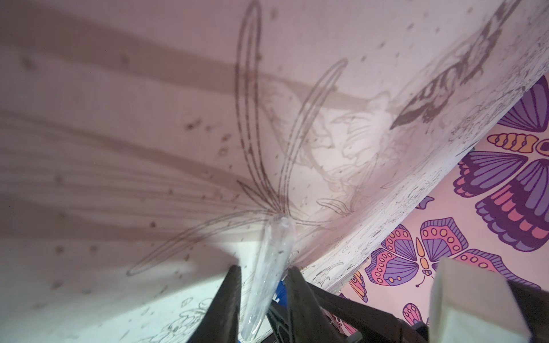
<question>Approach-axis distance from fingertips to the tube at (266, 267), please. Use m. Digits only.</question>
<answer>0.012</answer>
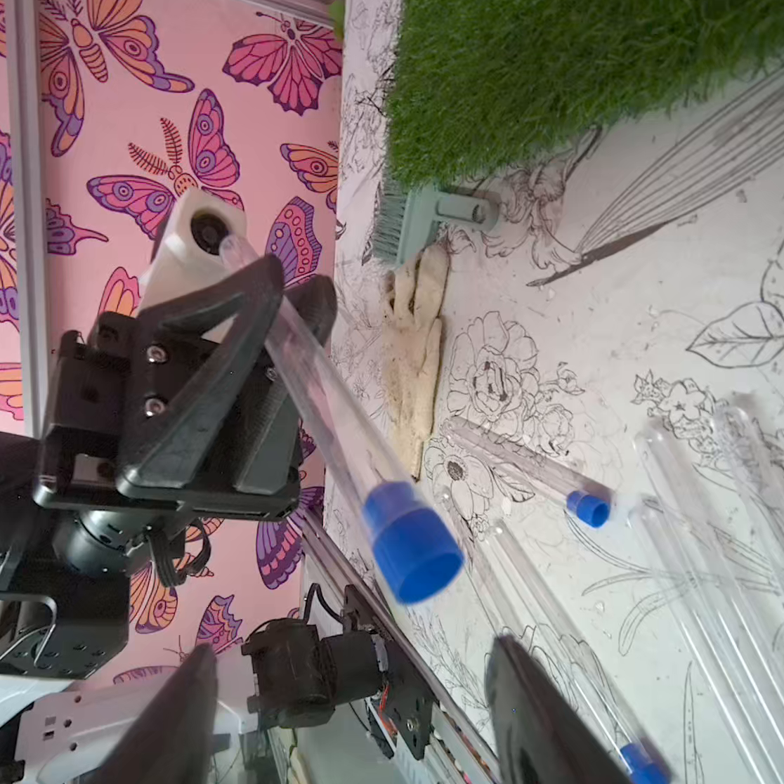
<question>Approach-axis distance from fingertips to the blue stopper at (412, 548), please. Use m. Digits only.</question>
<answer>0.005</answer>
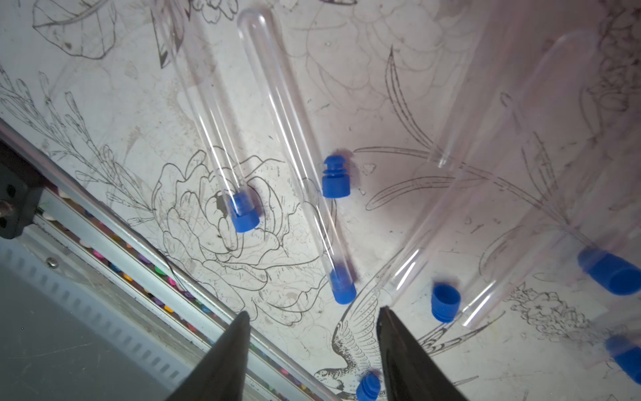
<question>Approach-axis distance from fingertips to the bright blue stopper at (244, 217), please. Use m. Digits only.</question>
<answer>0.053</answer>
